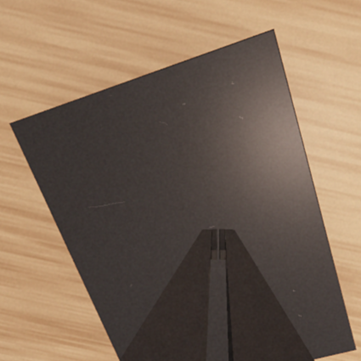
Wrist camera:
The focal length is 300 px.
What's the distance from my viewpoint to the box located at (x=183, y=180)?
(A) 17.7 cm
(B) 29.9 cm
A
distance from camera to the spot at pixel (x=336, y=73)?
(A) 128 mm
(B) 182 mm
B
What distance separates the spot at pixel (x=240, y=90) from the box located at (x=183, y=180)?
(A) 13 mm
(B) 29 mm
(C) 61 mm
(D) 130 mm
C
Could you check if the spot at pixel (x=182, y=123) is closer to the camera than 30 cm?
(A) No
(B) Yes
B
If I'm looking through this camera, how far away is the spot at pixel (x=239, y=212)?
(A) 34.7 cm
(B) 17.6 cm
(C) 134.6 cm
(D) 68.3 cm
B
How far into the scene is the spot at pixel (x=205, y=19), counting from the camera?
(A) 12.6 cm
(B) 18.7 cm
B
